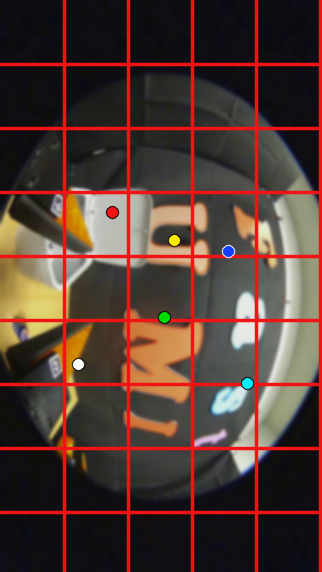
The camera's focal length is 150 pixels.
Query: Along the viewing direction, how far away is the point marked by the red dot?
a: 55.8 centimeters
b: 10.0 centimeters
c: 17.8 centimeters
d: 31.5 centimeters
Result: d
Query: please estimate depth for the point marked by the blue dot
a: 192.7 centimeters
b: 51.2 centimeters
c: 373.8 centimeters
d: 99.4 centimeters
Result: b
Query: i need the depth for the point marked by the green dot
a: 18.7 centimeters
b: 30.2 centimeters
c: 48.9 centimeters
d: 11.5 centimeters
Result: c
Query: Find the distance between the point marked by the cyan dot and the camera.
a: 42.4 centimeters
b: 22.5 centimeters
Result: a
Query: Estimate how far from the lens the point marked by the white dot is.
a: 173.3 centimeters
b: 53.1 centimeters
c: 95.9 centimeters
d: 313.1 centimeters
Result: b
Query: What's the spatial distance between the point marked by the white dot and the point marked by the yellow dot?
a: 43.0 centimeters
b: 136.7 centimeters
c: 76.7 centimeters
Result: c
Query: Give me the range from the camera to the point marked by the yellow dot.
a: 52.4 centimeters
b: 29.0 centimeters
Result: a
